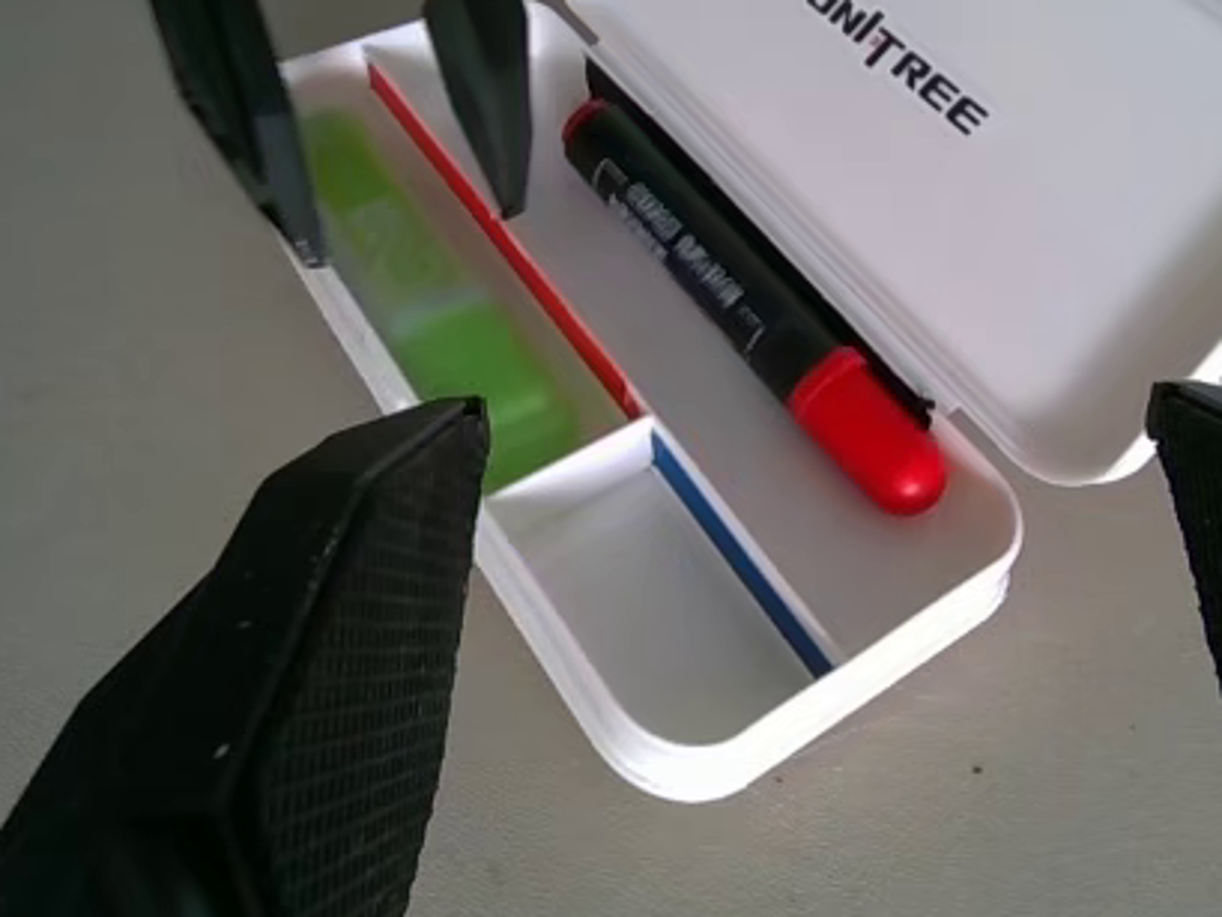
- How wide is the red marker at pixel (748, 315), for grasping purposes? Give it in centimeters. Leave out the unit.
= 2.0
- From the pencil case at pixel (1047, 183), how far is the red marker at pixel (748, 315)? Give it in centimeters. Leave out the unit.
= 8.8
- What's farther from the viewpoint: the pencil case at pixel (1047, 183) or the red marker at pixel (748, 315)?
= red marker
